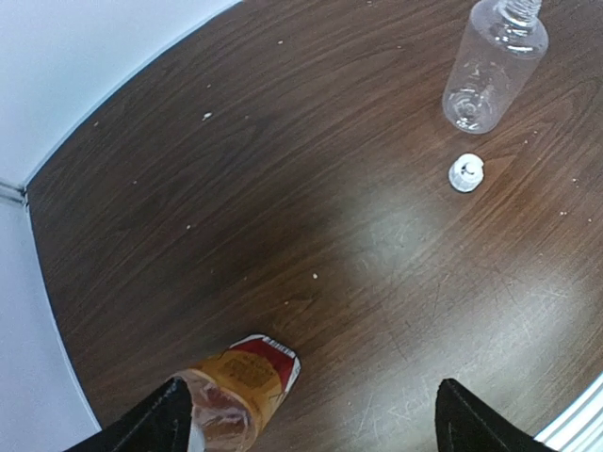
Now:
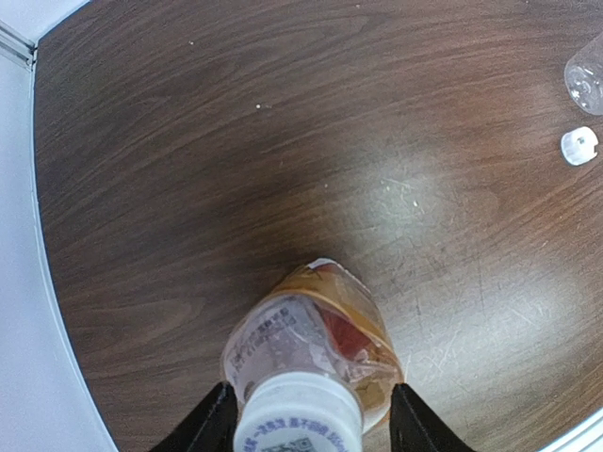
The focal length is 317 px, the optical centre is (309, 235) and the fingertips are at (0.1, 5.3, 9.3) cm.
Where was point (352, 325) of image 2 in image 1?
[219, 391]
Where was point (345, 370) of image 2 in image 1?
[205, 416]
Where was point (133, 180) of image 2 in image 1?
[118, 296]
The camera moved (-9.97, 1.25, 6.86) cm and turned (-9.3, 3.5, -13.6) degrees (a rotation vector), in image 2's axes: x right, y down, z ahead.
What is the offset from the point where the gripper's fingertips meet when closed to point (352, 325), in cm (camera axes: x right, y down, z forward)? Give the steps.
Same point in image 1: (219, 391)
Lens distortion: too large to triangulate
Depth ≈ 10.9 cm
Right of the camera = (x - centre x) × depth / focal length = (352 - 309) × 10.9 / 317 = 1.5 cm
Down from the camera = (y - centre y) × depth / focal length = (325 - 235) × 10.9 / 317 = 3.1 cm
Offset = (right, down, depth) - fingertips = (1.5, 3.1, 10.9) - (0.1, 5.3, 9.3) = (1.4, -2.2, 1.6) cm
Is that point where the fingertips would close? no
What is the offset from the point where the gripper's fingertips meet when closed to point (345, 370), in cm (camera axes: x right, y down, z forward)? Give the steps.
Same point in image 1: (205, 416)
Lens distortion: too large to triangulate
Depth ≈ 9.3 cm
Right of the camera ≈ 1.1 cm
Down from the camera ≈ 4.2 cm
Offset = (right, down, depth) - fingertips = (1.1, 4.2, 9.3) - (0.1, 5.3, 9.3) = (1.0, -1.1, 0.0) cm
Is that point where the fingertips would close? yes
